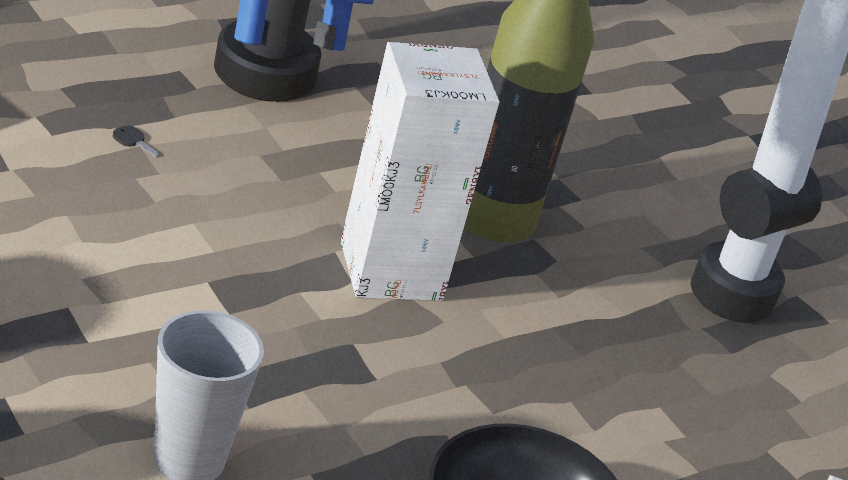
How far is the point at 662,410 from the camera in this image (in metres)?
1.41

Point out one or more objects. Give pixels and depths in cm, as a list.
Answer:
- cup (201,402): 118.8 cm
- box (417,170): 137.5 cm

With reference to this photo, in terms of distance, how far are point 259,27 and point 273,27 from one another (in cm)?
44.4

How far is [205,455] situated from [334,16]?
30.2 cm

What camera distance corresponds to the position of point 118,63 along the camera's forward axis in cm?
163.4

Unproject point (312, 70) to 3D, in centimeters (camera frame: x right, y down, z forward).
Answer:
(-9.9, -15.0, 163.9)

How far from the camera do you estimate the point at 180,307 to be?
1388 mm

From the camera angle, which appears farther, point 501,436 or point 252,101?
point 252,101

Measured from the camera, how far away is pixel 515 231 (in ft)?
5.05

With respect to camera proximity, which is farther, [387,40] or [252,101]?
[387,40]

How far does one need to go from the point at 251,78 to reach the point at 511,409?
421 millimetres

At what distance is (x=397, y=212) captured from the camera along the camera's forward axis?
54.98 inches

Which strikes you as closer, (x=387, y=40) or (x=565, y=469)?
(x=565, y=469)

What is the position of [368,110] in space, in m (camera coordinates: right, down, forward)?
(-0.050, -0.116, 1.660)

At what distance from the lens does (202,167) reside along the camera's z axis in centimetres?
153.7

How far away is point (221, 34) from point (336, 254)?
27.7cm

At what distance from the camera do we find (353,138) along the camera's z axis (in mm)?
1619

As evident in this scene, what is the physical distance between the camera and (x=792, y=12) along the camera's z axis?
199.4 cm
